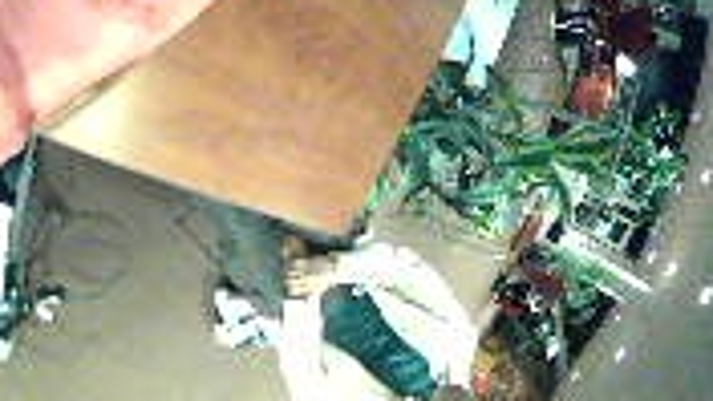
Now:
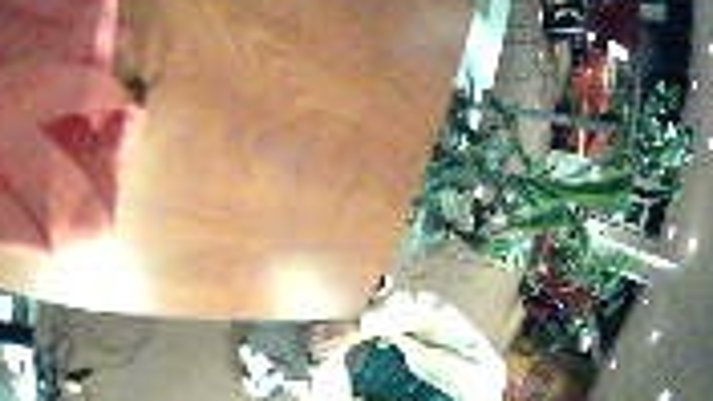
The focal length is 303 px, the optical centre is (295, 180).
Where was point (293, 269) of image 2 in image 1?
[281, 159]
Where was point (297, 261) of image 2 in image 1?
[286, 152]
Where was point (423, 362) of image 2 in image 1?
[396, 315]
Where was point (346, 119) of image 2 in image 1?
[349, 24]
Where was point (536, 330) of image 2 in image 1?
[506, 328]
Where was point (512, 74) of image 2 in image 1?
[515, 64]
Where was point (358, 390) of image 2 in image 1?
[329, 335]
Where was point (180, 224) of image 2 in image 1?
[184, 79]
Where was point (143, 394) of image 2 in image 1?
[114, 329]
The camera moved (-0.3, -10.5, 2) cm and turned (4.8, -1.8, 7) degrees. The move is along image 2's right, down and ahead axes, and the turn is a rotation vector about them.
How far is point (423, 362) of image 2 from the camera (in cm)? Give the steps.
In image 1: (396, 315)
Lens distortion: too large to triangulate
Depth by eye ≈ 72.7 cm
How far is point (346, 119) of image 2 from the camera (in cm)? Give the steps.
In image 1: (349, 24)
Lens distortion: too large to triangulate
Depth by eye ≈ 35.7 cm
